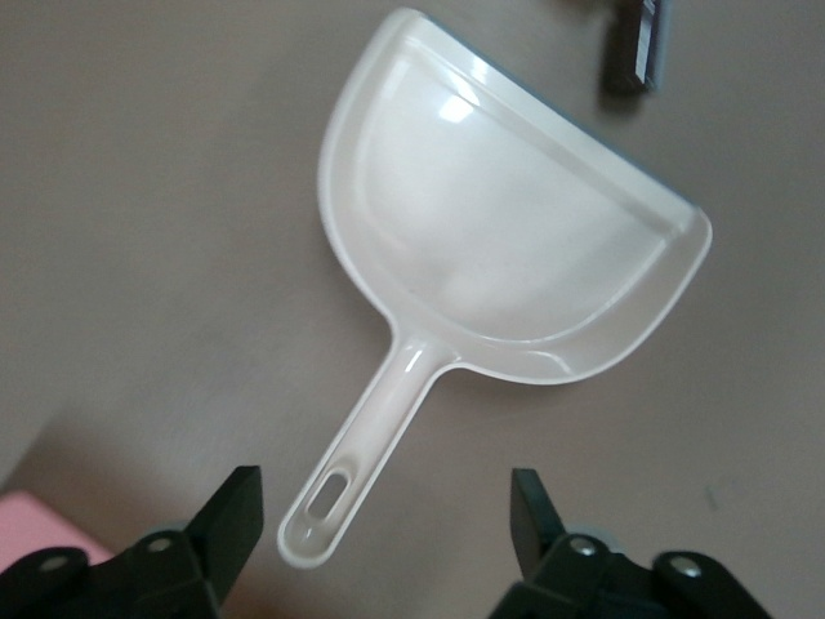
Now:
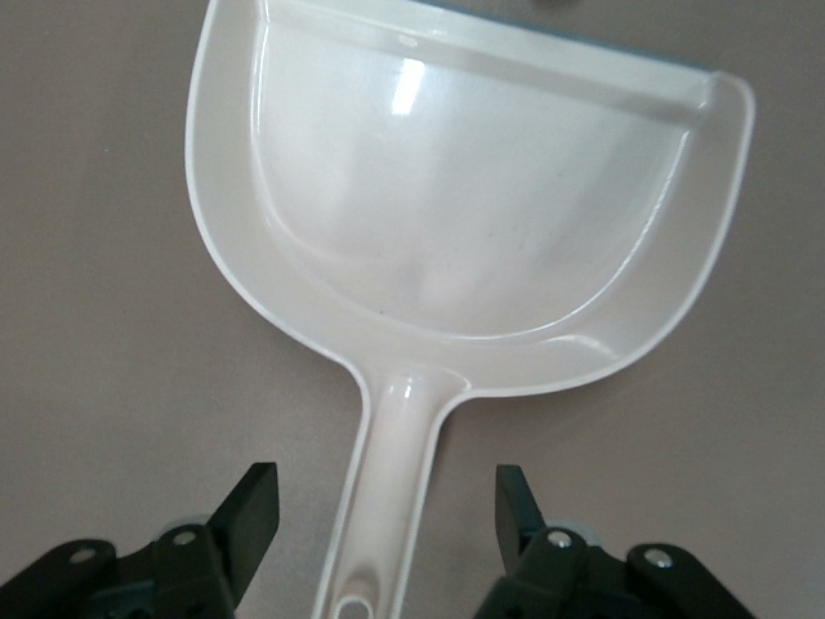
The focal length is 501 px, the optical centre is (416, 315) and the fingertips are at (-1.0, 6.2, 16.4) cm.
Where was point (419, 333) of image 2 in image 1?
[435, 314]
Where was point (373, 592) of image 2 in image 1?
[354, 472]
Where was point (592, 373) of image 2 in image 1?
[550, 378]
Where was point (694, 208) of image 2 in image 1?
[649, 295]
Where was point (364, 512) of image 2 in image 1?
[363, 421]
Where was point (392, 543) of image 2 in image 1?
[377, 446]
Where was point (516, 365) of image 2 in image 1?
[500, 356]
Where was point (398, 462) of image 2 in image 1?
[399, 394]
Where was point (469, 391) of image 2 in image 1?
[462, 363]
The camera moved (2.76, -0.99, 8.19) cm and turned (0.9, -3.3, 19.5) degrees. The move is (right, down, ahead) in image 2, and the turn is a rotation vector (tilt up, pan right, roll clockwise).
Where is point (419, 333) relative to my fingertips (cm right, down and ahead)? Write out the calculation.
In image 1: (435, 314)
Lens distortion: small
Without the rotation = (435, 314) rotated by (-0.9, 3.3, -19.5) degrees = (463, 311)
Parallax in x = 463 - 419 = 44 px
Pixels from centre = 463 - 416 = 47 px
Depth = (focal length * move right - pixels from centre * move ahead) / parallax = (501 * 2.76 - 47 * 8.19) / 44 = (1382.76 - 384.93) / 44 = 997.83 / 44 = 22.7 cm
Right of the camera = (x - centre x) * depth / focal length = (419 - 416) * 22.7 / 501 = 0.1 cm
Down from the camera = (y - centre y) * depth / focal length = (333 - 315) * 22.7 / 501 = 0.8 cm
From the fingertips = (right, down, depth) - fingertips = (0.1, 0.8, 22.7) - (-1.0, 6.2, 16.4) = (1.1, -5.4, 6.3) cm
Between the fingers? no
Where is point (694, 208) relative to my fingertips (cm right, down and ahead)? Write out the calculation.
In image 1: (649, 295)
Lens distortion: small
Without the rotation = (649, 295) rotated by (-0.9, 3.3, -19.5) degrees = (665, 219)
Parallax in x = 665 - 694 = -29 px
Pixels from centre = 665 - 416 = 249 px
Depth = (focal length * move right - pixels from centre * move ahead) / parallax = (501 * 2.76 - 249 * 8.19) / (-29) = (1382.76 - 2039.31) / (-29) = -656.55 / (-29) = 22.6 cm
Right of the camera ≈ 12.7 cm
Down from the camera ≈ -4.9 cm
From the fingertips = (right, down, depth) - fingertips = (12.7, -4.9, 22.6) - (-1.0, 6.2, 16.4) = (13.7, -11.1, 6.2) cm
Between the fingers? no
